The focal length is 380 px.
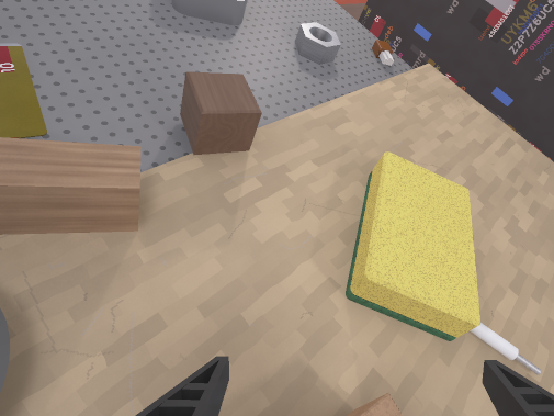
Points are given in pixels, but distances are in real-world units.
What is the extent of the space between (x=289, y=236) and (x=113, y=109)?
0.141 metres

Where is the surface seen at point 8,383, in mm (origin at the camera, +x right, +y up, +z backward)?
(-98, -64, -160)

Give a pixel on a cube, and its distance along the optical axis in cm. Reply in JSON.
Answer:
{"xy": [218, 112], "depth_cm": 22.4}

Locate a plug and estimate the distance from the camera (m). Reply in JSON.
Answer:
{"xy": [502, 346], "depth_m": 0.218}

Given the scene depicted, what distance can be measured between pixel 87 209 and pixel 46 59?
0.469 ft

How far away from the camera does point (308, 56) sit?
0.362m

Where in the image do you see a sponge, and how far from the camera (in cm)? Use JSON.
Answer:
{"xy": [416, 250], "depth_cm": 21.5}

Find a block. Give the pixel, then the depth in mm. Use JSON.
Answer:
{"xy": [46, 186], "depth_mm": 169}

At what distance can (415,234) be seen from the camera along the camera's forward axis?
0.222 metres

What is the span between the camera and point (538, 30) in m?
0.530

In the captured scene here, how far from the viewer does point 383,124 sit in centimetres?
33.1

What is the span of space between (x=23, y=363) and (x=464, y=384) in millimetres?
208

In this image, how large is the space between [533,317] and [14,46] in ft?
1.285

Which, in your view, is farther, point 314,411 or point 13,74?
point 13,74

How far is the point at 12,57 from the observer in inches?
10.12

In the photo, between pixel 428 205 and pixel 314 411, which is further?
pixel 428 205

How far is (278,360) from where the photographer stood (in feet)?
0.619

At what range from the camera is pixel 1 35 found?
0.267m

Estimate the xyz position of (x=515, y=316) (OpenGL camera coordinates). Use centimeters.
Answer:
(16.1, -7.3, -24.3)

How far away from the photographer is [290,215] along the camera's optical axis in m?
0.241

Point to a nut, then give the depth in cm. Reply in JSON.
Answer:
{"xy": [315, 46], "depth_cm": 35.2}
